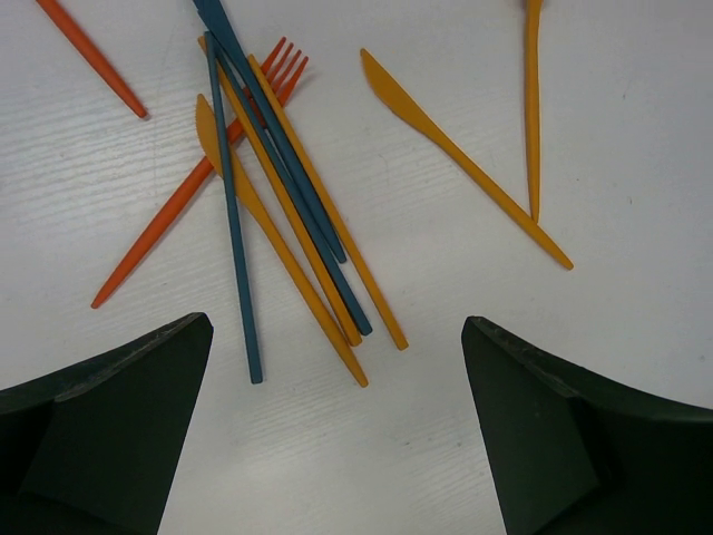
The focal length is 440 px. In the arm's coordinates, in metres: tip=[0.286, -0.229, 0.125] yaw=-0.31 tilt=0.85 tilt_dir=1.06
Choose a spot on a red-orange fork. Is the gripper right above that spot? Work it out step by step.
Red-orange fork: at (157, 223)
Where the gripper would land: (303, 293)
Offset right in the image ≈ -0.079 m
Offset up in the image ≈ 0.040 m
Image right, in the arm's axes = (cos(yaw), sin(yaw)) = (cos(-0.31), sin(-0.31)) = (0.952, -0.305)
Image up, in the arm's axes = (-sin(yaw), cos(yaw)) = (0.305, 0.952)
Move = offset right × image right + offset up × image up = -0.079 × (0.952, -0.305) + 0.040 × (0.305, 0.952) = (-0.063, 0.062) m
New position = tip + move = (0.286, -0.229) + (-0.063, 0.062) = (0.223, -0.167) m
Length of the move = √((-0.063)² + 0.062²) = 0.088 m
Lined up (within 0.02 m)? 0.088 ≥ 0.02, so no
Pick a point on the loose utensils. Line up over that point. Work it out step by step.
Loose utensils: at (292, 213)
Where the gripper would land: (303, 293)
Offset right in the image ≈ -0.006 m
Offset up in the image ≈ 0.046 m
Image right, in the arm's axes = (cos(yaw), sin(yaw)) = (cos(-0.31), sin(-0.31)) = (0.952, -0.305)
Image up, in the arm's axes = (-sin(yaw), cos(yaw)) = (0.305, 0.952)
Move = offset right × image right + offset up × image up = -0.006 × (0.952, -0.305) + 0.046 × (0.305, 0.952) = (0.008, 0.046) m
New position = tip + move = (0.286, -0.229) + (0.008, 0.046) = (0.294, -0.183) m
Length of the move = √(0.008² + 0.046²) = 0.047 m
Lined up to begin with (within 0.02 m)? 0.047 ≥ 0.02, so no
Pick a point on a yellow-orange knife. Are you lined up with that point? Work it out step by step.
Yellow-orange knife: at (490, 185)
Where the gripper would land: (303, 293)
Offset right in the image ≈ 0.114 m
Offset up in the image ≈ 0.065 m
Image right, in the arm's axes = (cos(yaw), sin(yaw)) = (cos(-0.31), sin(-0.31)) = (0.952, -0.305)
Image up, in the arm's axes = (-sin(yaw), cos(yaw)) = (0.305, 0.952)
Move = offset right × image right + offset up × image up = 0.114 × (0.952, -0.305) + 0.065 × (0.305, 0.952) = (0.128, 0.027) m
New position = tip + move = (0.286, -0.229) + (0.128, 0.027) = (0.414, -0.202) m
Length of the move = √(0.128² + 0.027²) = 0.131 m
Lined up (within 0.02 m)? 0.131 ≥ 0.02, so no
